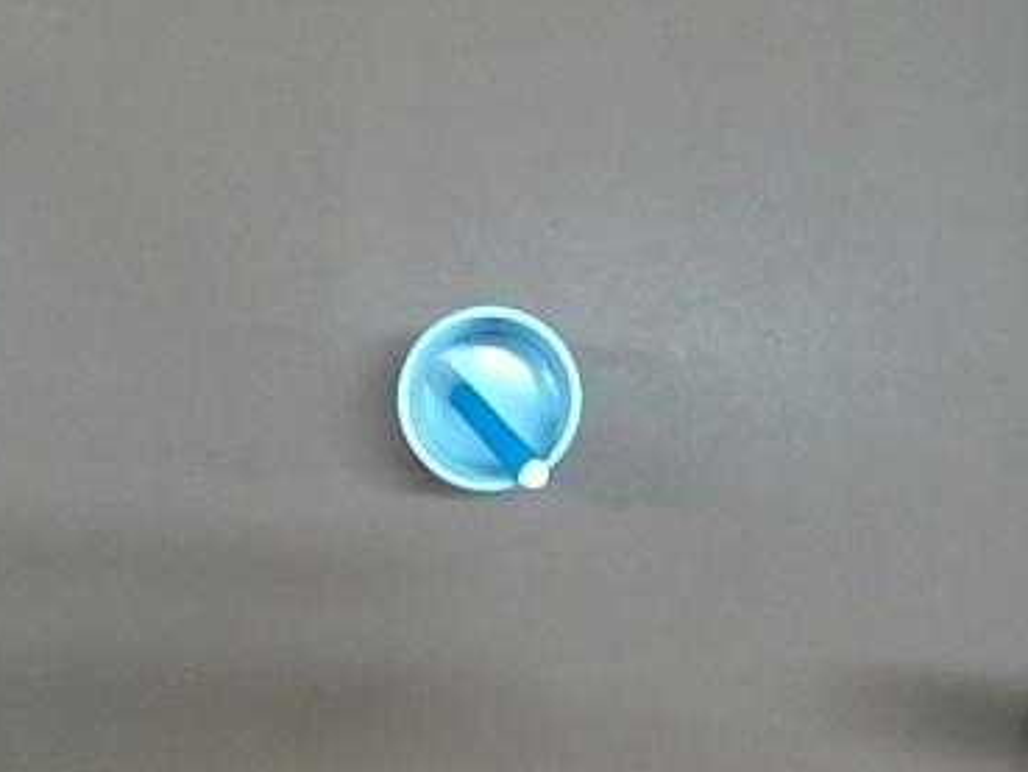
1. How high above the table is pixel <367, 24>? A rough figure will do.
0.00 m
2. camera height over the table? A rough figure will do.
0.63 m
